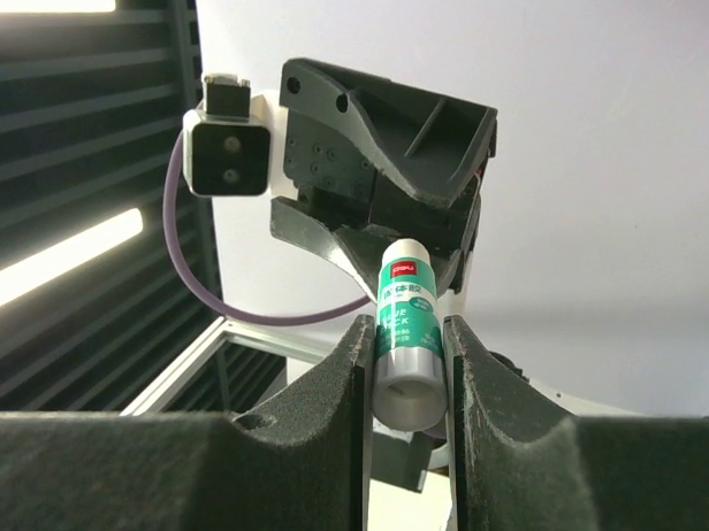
Query: If I drew a straight line from point (244,291) to point (492,251), how long would it be, in centimeters? Tell me briefly.
Result: Close to 49.3 cm.
Query: I want to know how far point (104,233) is from the camera. Give it in centimeters. Tell me briefly.
Result: That's 220.2 cm.
Query: Checking: how far is point (104,233) from point (404,36), in centimeters? Tell me briefly.
Result: My estimate is 189.2 cm.
